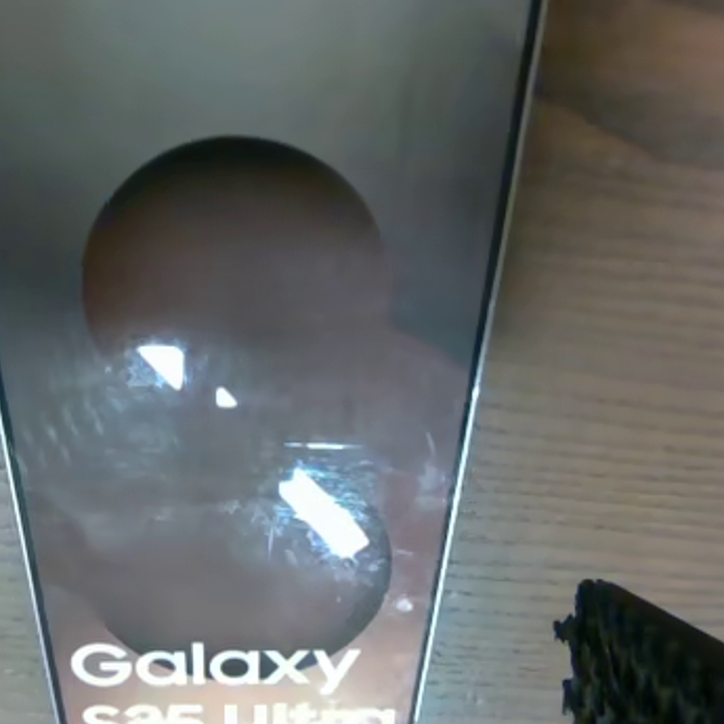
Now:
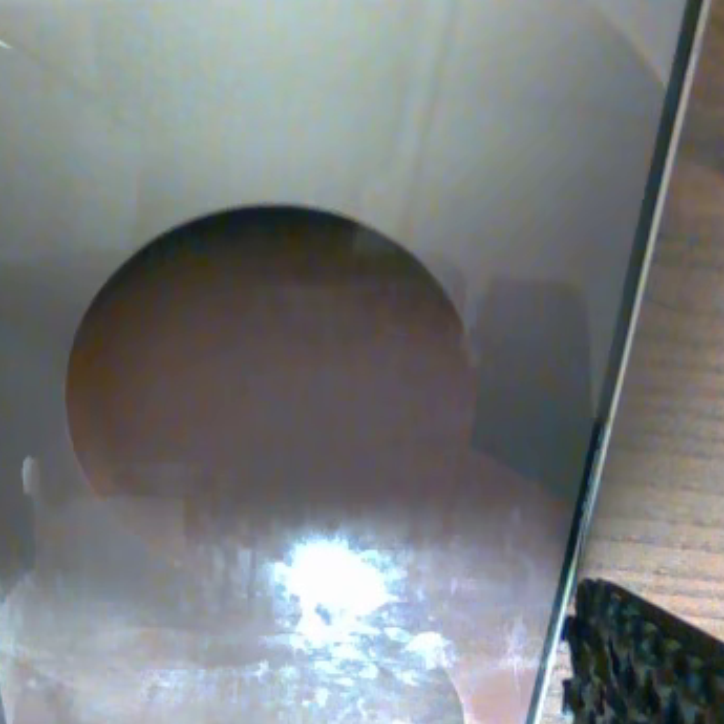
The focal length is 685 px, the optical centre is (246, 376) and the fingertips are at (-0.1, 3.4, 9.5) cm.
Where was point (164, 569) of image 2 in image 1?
[157, 426]
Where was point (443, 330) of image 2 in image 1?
[365, 235]
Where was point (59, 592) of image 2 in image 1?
[76, 443]
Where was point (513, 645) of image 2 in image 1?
[425, 485]
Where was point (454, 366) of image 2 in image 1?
[375, 264]
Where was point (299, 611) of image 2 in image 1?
[260, 459]
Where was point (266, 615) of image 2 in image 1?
[236, 463]
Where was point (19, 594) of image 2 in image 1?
[45, 445]
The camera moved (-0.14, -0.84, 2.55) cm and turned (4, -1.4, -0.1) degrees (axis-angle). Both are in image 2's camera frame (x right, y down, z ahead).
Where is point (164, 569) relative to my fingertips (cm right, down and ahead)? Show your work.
Match in image 1: (157, 426)
Lens distortion: small
With the camera's turn undone = (157, 426) rotated by (-4, 1.4, 0.1) degrees = (173, 474)
Disparity in y = 474 - 569 = -95 px
Pixels from centre = 474 - 376 = 98 px
Depth = (focal length × move down - pixels from centre × move ahead) / disparity = (685 × (-0.84) - 98 × 2.55) / (-95) = (-575.4 - 249.9) / (-95) = -825.3 / (-95) = 8.7 cm
Right of the camera = (x - centre x) × depth / focal length = (164 - 246) × 8.7 / 685 = -1.0 cm
Down from the camera = (y - centre y) × depth / focal length = (569 - 376) × 8.7 / 685 = 2.5 cm
Offset = (right, down, depth) - fingertips = (-1.0, 2.5, 8.7) - (-0.1, 3.4, 9.5) = (-0.9, -0.9, -0.8) cm
Is that point where the fingertips would close? maybe
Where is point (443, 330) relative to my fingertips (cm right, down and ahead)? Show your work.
Match in image 1: (365, 235)
Lens distortion: small
With the camera's turn undone = (365, 235) rotated by (-4, 1.4, 0.1) degrees = (381, 284)
Disparity in x = 381 - 443 = -62 px
Pixels from centre = 381 - 246 = 135 px
Depth = (focal length × move right - pixels from centre × move ahead) / disparity = (685 × (-0.14) - 135 × 2.55) / (-62) = (-95.9 - 344.25) / (-62) = -440.15 / (-62) = 7.1 cm
Right of the camera = (x - centre x) × depth / focal length = (443 - 246) × 7.1 / 685 = 2.0 cm
Down from the camera = (y - centre y) × depth / focal length = (330 - 376) × 7.1 / 685 = -0.5 cm
Offset = (right, down, depth) - fingertips = (2.0, -0.5, 7.1) - (-0.1, 3.4, 9.5) = (2.1, -3.9, -2.4) cm
Is that point where the fingertips would close? no
